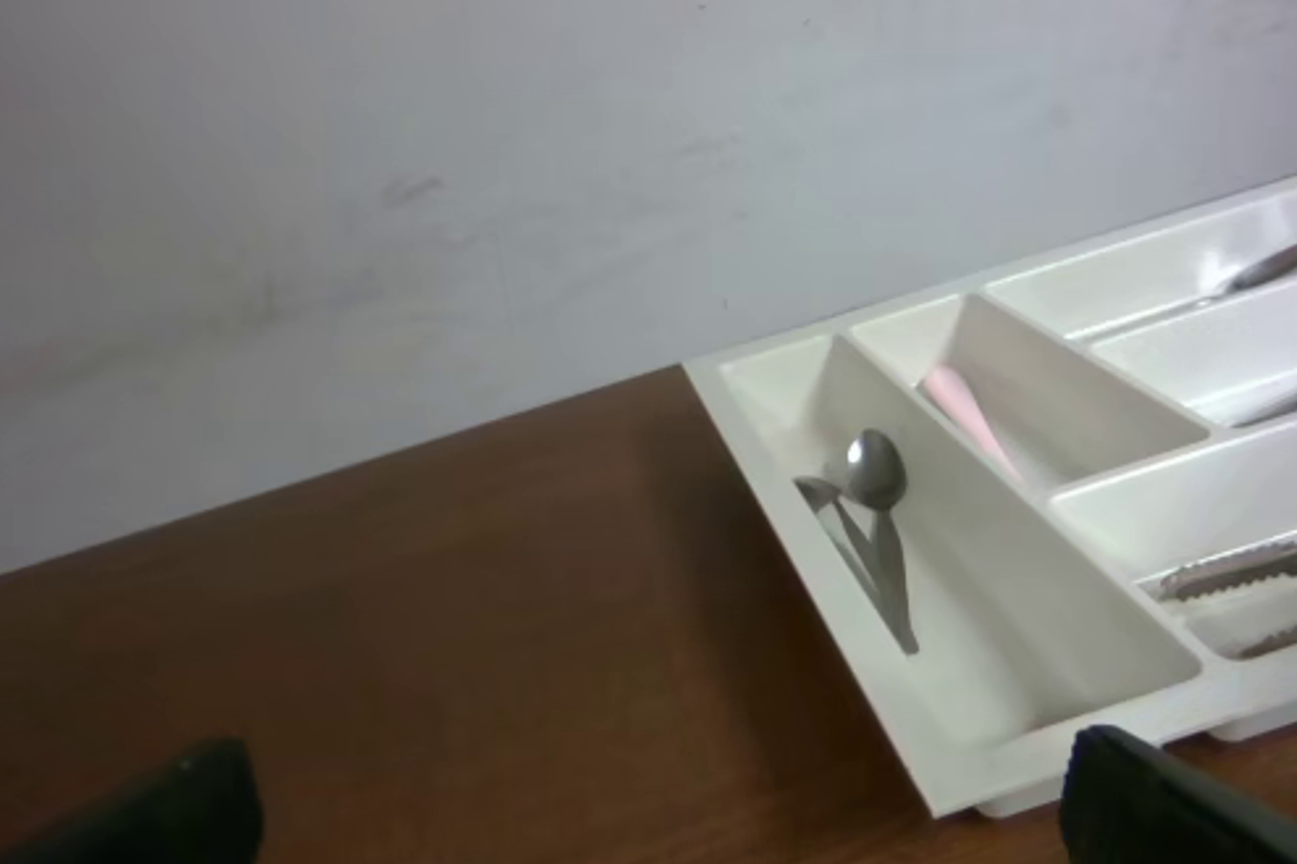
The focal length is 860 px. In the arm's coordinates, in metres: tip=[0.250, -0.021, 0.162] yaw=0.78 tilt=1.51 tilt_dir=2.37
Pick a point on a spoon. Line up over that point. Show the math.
Spoon: at (878, 481)
Going straight down, the gripper lands: below the picture
Error right in the picture: about 0.070 m
Error up in the picture: about 0.298 m
Picture right, in the arm's axes = (cos(yaw), sin(yaw)) = (cos(0.78), sin(0.78)) = (0.711, 0.703)
Picture up, in the arm's axes = (-sin(yaw), cos(yaw)) = (-0.703, 0.711)
Move = error right * picture right + error up * picture up = 0.070 * (0.711, 0.703) + 0.298 * (-0.703, 0.711) = (-0.160, 0.261) m
Target = tip + move = (0.250, -0.021) + (-0.160, 0.261) = (0.090, 0.240) m
Distance to move = sqrt((-0.160)^2 + 0.261^2) = 0.306 m
Already lined up (within 0.02 m)? 0.306 >= 0.02, so no
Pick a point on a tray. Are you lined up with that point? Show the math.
Tray: at (1117, 379)
Going straight down, the gripper lands: below the picture
Error right in the picture: about 0.179 m
Error up in the picture: about 0.288 m
Picture right, in the arm's axes = (cos(yaw), sin(yaw)) = (cos(0.78), sin(0.78)) = (0.711, 0.703)
Picture up, in the arm's axes = (-sin(yaw), cos(yaw)) = (-0.703, 0.711)
Move = error right * picture right + error up * picture up = 0.179 * (0.711, 0.703) + 0.288 * (-0.703, 0.711) = (-0.075, 0.331) m
Target = tip + move = (0.250, -0.021) + (-0.075, 0.331) = (0.175, 0.310) m
Distance to move = sqrt((-0.075)^2 + 0.331^2) = 0.339 m
Lined up (within 0.02 m)? 0.339 >= 0.02, so no
